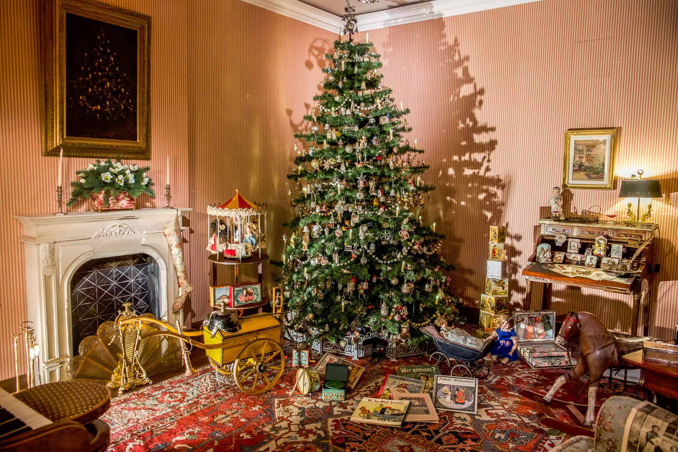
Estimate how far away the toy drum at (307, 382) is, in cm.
428.1
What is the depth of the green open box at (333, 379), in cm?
432.8
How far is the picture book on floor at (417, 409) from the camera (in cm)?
400.4
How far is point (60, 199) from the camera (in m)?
4.285
